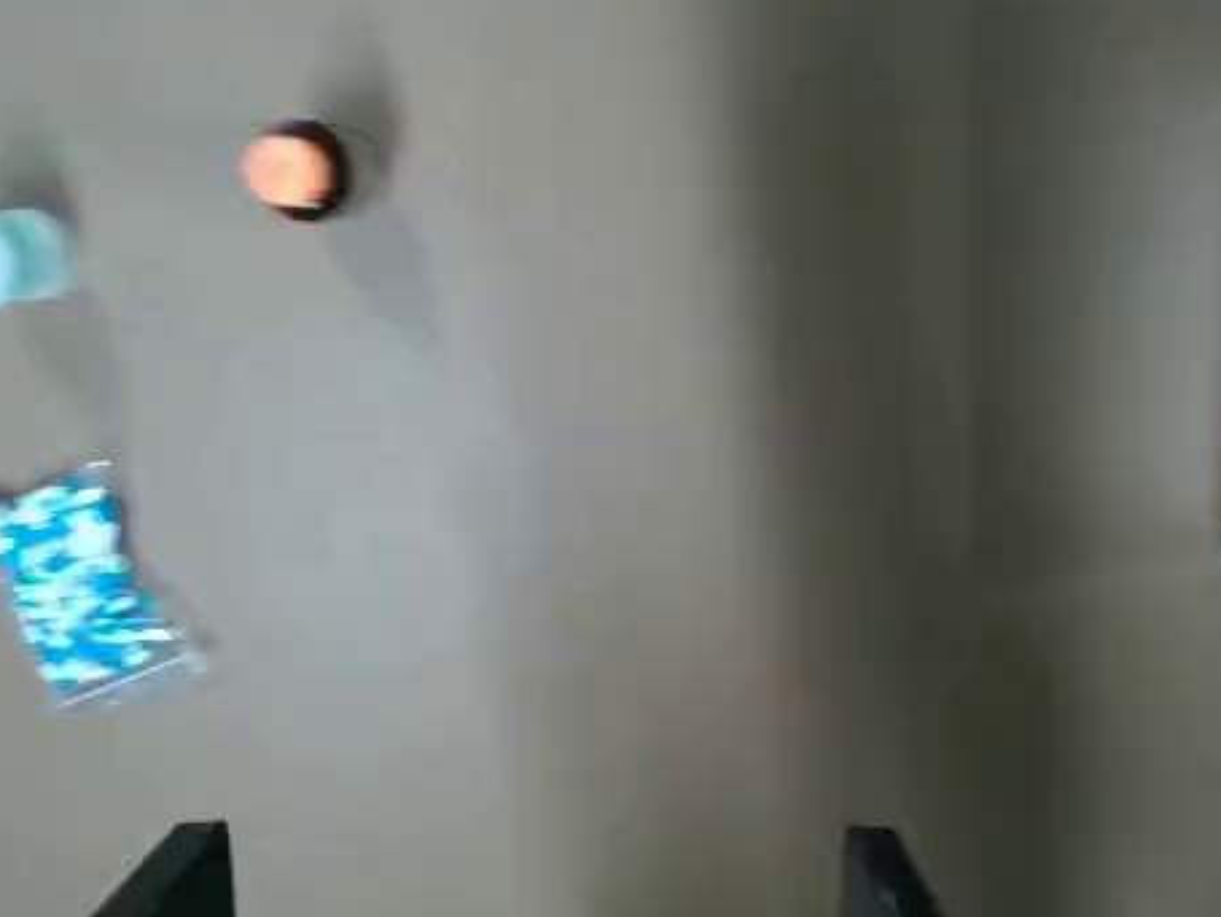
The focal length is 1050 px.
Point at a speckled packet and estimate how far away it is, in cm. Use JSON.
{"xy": [100, 638], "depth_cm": 61.4}
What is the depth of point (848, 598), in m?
0.612
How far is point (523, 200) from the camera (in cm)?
55.2
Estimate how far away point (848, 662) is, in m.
0.622
